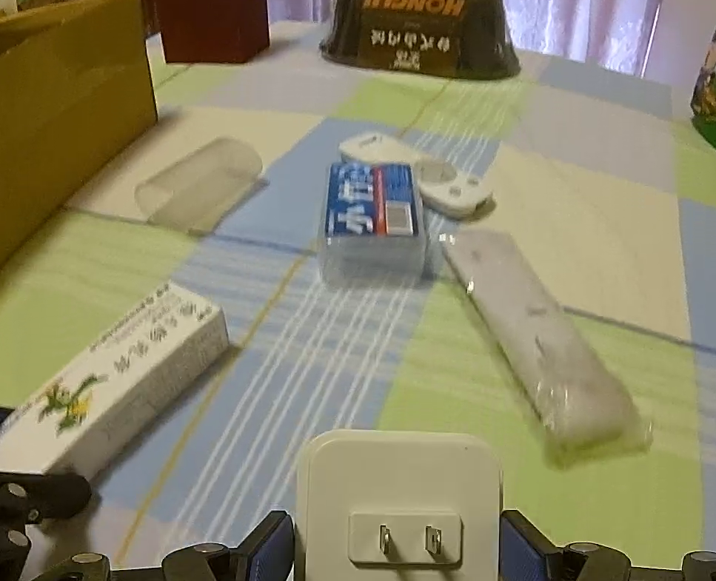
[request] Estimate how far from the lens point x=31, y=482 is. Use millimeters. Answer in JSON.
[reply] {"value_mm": 162}
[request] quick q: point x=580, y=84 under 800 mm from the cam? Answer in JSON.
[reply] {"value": true}
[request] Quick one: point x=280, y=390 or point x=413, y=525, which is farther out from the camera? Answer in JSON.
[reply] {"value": "point x=280, y=390"}
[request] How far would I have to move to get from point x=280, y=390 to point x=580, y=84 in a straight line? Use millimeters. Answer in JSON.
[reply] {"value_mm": 489}
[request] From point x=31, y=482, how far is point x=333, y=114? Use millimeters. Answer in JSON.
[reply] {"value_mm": 379}
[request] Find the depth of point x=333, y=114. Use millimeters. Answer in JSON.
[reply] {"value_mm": 460}
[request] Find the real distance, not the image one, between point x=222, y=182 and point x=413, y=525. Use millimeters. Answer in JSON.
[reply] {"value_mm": 288}
